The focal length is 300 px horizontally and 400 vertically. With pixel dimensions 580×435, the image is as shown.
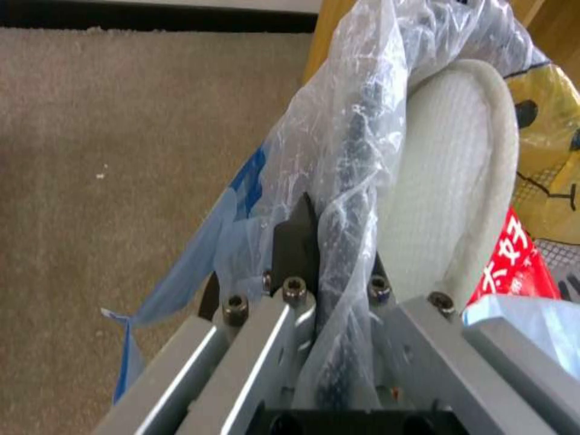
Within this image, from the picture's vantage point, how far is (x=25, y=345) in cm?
35.6

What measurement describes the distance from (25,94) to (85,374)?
1.450ft

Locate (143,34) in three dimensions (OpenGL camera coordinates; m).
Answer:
(-0.362, 0.350, -0.728)

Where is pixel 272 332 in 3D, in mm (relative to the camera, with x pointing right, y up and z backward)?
(-4, -23, -81)

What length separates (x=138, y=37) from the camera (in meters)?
0.72

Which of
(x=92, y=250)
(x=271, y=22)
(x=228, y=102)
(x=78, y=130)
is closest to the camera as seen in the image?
(x=92, y=250)

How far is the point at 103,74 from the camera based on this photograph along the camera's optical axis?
62.4 cm

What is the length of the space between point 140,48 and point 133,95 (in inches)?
5.81

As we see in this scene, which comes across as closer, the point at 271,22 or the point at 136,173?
the point at 136,173

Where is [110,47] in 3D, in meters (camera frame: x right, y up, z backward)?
(-0.412, 0.302, -0.676)

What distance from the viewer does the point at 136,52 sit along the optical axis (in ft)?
2.27

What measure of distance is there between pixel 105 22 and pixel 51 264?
487 mm

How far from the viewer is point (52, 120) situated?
1.738 ft

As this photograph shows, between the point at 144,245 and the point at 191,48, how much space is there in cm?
47.2

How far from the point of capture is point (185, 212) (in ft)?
1.67

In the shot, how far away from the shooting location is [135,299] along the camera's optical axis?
0.41m

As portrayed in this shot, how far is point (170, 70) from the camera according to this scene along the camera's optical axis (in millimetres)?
690

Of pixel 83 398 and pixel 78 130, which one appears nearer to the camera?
pixel 83 398

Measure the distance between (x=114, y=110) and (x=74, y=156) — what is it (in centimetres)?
11.4

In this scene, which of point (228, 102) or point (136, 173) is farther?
point (228, 102)

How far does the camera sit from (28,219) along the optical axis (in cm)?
43.2

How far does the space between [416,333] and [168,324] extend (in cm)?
39.2

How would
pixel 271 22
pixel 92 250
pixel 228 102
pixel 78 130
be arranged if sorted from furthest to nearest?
pixel 271 22 → pixel 228 102 → pixel 78 130 → pixel 92 250
